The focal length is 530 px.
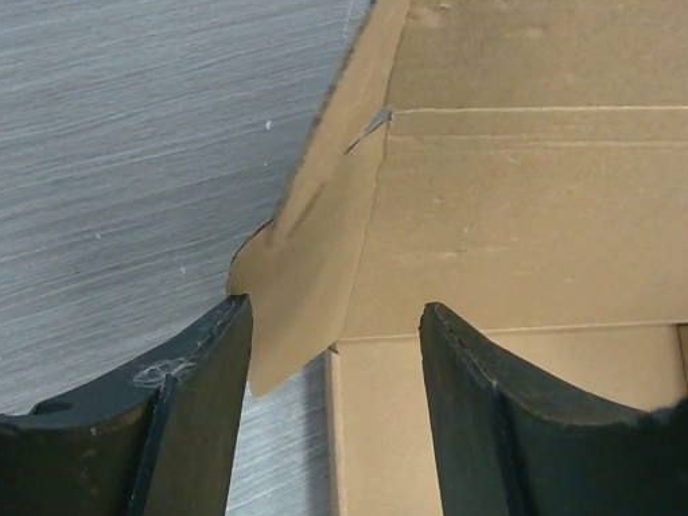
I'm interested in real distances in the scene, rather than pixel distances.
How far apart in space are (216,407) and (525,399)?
0.062 meters

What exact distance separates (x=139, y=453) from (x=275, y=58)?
0.335 metres

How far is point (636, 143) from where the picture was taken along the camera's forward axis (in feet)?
0.528

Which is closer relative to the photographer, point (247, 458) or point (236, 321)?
point (236, 321)

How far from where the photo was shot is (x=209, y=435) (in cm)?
10.4

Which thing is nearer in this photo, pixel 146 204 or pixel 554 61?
pixel 554 61

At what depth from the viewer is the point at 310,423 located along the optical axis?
0.345m

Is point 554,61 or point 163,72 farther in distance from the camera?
point 163,72

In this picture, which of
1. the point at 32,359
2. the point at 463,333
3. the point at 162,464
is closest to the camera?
the point at 162,464

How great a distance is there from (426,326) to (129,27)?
310mm

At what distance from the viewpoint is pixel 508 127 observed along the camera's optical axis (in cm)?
14.9

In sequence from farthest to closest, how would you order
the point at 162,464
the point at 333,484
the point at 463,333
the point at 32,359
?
the point at 333,484, the point at 32,359, the point at 463,333, the point at 162,464

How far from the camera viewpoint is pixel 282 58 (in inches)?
14.24

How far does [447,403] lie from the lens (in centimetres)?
11.2

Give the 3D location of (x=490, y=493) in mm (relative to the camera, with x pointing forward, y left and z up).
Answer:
(81, -22, -36)

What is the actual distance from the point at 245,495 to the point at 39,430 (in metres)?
0.317

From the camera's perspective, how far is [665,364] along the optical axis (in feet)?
1.287

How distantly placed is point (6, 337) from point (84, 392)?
0.917 ft

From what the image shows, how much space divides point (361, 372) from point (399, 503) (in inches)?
3.55

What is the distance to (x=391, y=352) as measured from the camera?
0.359 m

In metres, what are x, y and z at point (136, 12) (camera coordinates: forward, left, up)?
(0.342, 0.138, 0.163)

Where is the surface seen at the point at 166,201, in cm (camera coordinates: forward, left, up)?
(33.6, 11.4, 3.6)

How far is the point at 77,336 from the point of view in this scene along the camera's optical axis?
31.8cm
